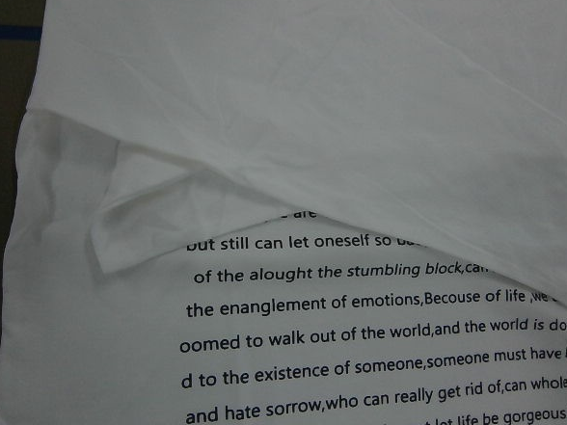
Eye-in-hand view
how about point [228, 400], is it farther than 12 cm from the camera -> Yes.
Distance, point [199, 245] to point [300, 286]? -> Approx. 7.6 cm.
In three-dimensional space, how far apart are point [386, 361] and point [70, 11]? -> Approx. 32.7 cm.
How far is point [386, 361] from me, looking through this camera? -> Approx. 31.6 cm.
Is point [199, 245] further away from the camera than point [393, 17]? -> No.
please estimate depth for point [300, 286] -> Approx. 31.4 cm.
